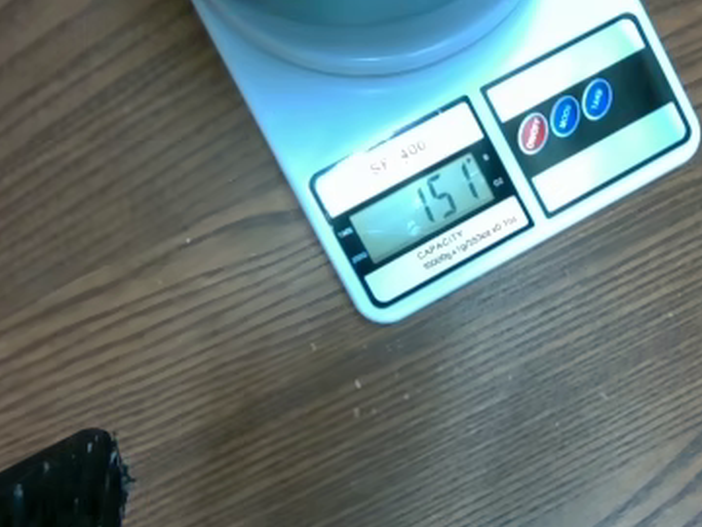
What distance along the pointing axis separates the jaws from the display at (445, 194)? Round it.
15 cm
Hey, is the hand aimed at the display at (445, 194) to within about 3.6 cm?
yes
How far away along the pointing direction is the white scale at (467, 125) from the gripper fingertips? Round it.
16 cm
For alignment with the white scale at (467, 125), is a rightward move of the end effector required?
yes
